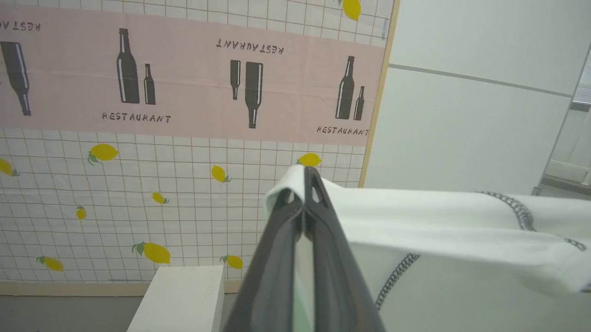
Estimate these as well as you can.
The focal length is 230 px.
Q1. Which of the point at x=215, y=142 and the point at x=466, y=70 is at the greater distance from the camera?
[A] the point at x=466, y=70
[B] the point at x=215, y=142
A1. A

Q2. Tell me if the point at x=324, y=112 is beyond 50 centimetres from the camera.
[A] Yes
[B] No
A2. A

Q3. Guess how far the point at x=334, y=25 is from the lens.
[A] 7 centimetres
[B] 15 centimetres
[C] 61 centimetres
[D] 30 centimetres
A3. C

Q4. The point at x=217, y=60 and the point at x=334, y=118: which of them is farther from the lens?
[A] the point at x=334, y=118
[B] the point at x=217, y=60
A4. A

